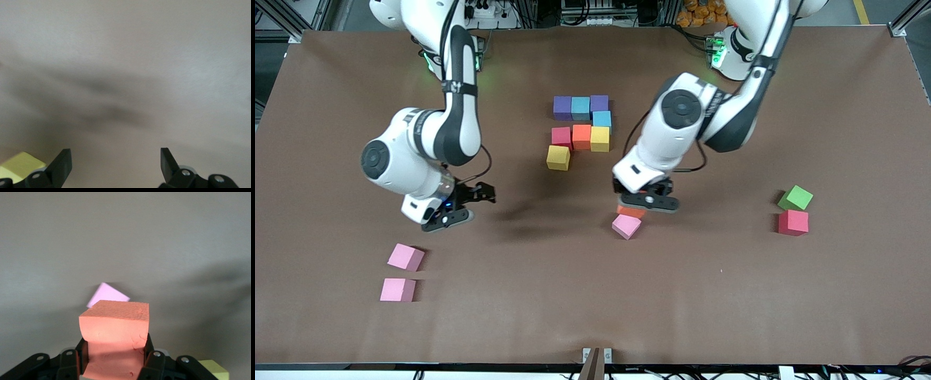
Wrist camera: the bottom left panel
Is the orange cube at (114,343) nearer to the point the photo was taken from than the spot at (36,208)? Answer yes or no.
yes
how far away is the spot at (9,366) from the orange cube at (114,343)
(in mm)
362 mm
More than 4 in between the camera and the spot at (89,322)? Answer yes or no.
yes
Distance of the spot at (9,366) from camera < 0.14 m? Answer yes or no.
no
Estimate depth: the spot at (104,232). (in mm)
362 mm
